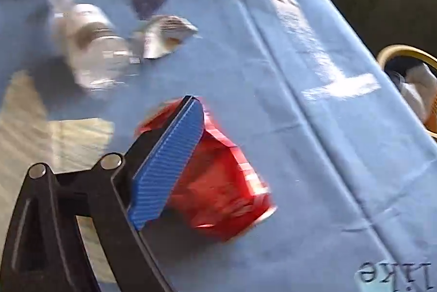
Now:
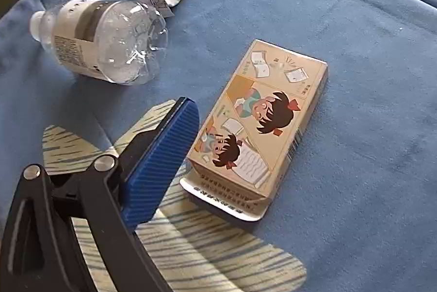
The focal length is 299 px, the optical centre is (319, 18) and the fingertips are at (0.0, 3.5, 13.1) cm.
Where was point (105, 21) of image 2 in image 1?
[96, 44]
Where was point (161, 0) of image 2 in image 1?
[145, 50]
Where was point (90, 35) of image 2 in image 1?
[82, 45]
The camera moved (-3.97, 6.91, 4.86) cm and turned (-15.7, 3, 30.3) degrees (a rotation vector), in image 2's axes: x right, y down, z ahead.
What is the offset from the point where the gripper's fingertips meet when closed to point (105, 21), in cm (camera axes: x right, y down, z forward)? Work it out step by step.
In image 1: (96, 44)
Lens distortion: too large to triangulate
Estimated depth ≈ 16.7 cm
Right of the camera ≈ -14.8 cm
Down from the camera ≈ 0.2 cm
From the fingertips = (right, down, depth) − fingertips = (-14.8, 0.2, 16.7) − (0.0, 3.5, 13.1) = (-14.8, -3.3, 3.6) cm
Between the fingers? no
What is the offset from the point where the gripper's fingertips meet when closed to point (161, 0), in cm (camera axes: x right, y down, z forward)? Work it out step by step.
In image 1: (145, 50)
Lens distortion: too large to triangulate
Estimated depth ≈ 22.6 cm
Right of the camera ≈ -13.3 cm
Down from the camera ≈ -1.5 cm
From the fingertips = (right, down, depth) − fingertips = (-13.3, -1.5, 22.6) − (0.0, 3.5, 13.1) = (-13.3, -5.0, 9.5) cm
Between the fingers? no
